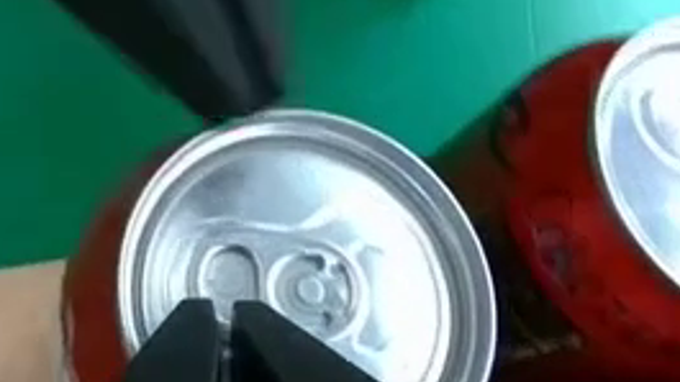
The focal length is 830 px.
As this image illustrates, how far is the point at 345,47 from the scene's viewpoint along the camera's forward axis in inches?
13.28

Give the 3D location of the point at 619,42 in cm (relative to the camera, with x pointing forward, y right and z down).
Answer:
(15.7, 4.6, -2.5)

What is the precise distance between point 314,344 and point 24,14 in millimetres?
245

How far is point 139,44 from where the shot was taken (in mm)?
113

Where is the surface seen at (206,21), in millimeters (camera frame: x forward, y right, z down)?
(108, -17, -22)

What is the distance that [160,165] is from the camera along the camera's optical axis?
120mm

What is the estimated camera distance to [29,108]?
0.923 ft

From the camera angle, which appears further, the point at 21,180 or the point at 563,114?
the point at 21,180

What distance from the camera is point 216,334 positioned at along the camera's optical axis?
0.09 meters

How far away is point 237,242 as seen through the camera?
0.12 metres

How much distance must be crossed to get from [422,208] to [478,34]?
0.24 metres

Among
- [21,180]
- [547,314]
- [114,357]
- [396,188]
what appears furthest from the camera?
[21,180]

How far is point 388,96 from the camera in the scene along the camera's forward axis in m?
0.34

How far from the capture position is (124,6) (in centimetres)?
10.9

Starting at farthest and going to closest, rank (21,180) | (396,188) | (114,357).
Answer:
1. (21,180)
2. (396,188)
3. (114,357)

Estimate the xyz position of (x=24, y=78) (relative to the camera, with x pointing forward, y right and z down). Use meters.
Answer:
(0.285, -0.112, -0.041)

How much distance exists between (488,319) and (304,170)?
0.04 m

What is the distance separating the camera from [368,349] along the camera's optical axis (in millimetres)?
121

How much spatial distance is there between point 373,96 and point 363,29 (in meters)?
0.03

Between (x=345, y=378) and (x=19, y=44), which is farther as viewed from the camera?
(x=19, y=44)

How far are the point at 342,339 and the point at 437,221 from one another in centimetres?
2.5

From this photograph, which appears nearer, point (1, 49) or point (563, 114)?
point (563, 114)

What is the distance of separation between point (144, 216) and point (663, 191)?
0.275 feet
